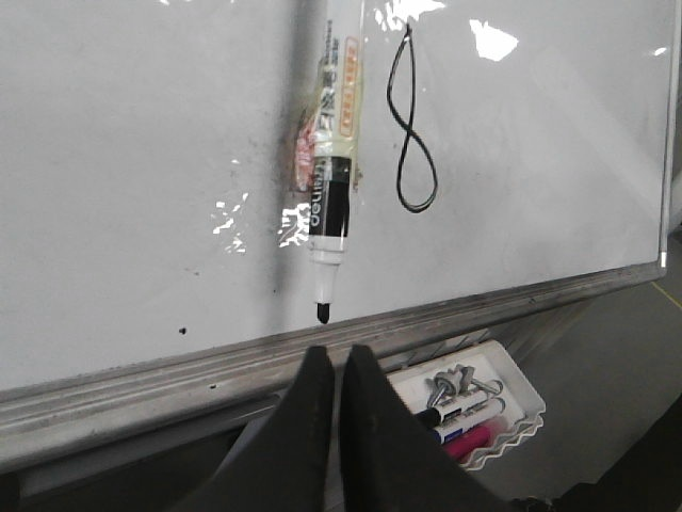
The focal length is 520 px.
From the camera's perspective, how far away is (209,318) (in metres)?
0.183

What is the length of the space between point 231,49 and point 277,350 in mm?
111

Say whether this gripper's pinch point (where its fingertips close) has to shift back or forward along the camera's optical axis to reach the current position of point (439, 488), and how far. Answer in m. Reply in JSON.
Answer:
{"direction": "back", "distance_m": 0.050}

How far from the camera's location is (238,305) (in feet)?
0.627

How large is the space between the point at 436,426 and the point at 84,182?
1.280 ft

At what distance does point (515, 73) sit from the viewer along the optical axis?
32.2 cm

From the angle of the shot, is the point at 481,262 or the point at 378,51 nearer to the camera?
the point at 378,51

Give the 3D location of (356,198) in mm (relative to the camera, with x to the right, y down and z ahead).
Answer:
(6, -16, 230)

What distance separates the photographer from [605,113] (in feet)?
1.430

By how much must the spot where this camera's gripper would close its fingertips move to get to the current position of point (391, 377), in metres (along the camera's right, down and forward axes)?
(0.045, 0.093, 0.352)

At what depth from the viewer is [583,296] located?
42.0cm

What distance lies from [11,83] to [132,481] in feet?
0.483

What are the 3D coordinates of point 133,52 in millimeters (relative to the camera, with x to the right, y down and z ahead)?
(-62, -54, 158)

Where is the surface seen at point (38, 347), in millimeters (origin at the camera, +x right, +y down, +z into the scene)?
(-84, 31, 147)

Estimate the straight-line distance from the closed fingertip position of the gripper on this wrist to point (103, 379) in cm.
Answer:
8.4

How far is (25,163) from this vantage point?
0.461 feet

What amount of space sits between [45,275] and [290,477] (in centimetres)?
11.1

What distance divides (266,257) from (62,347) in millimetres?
73

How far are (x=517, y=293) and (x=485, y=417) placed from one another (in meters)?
0.208

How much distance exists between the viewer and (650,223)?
548 millimetres

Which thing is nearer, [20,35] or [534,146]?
[20,35]

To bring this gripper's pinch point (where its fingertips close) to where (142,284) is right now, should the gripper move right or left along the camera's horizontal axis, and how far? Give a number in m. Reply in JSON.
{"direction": "left", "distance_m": 0.062}

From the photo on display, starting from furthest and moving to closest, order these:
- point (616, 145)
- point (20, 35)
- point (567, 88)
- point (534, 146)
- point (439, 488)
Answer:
point (616, 145)
point (567, 88)
point (534, 146)
point (20, 35)
point (439, 488)

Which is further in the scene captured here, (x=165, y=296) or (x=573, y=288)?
(x=573, y=288)

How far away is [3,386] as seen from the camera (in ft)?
0.466

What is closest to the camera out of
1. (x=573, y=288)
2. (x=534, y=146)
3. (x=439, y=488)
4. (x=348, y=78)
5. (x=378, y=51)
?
(x=439, y=488)

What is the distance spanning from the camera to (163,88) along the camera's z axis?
0.165 metres
